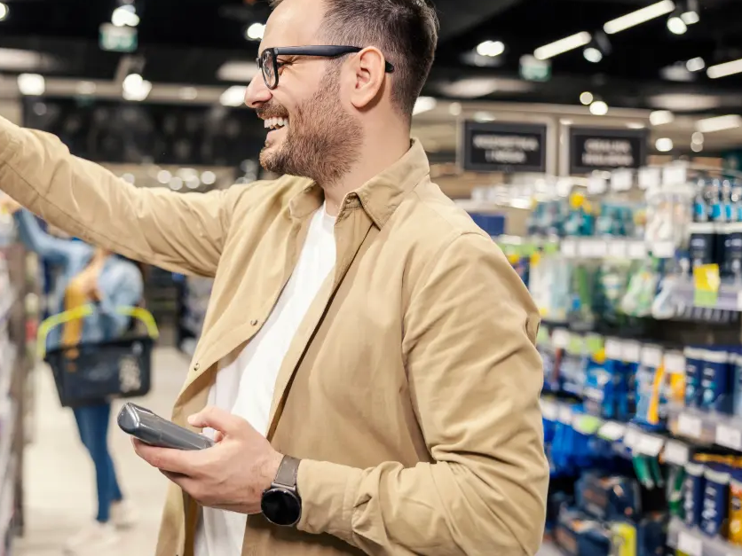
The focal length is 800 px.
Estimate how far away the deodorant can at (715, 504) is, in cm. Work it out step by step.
Opposite edges: (718, 464), (712, 535)
Real span ≈ 26.4 cm
Apparent span = √((718 - 712)² + (535 - 464)²) = 71 px
Distance from the camera = focal length · real span / apparent span = 800 · 26.4 / 71 = 297.5 cm
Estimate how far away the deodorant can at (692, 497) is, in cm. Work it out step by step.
Opposite edges: (695, 461), (690, 526)
Real span ≈ 24.7 cm
Apparent span = √((695 - 690)² + (526 - 461)²) = 65 px
Distance from the camera = focal length · real span / apparent span = 800 · 24.7 / 65 = 304.0 cm
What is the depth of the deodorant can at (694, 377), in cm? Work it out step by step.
Opposite edges: (693, 346), (693, 407)
Real span ≈ 23.2 cm
Apparent span = 407 - 346 = 61 px
Distance from the camera = focal length · real span / apparent span = 800 · 23.2 / 61 = 304.3 cm
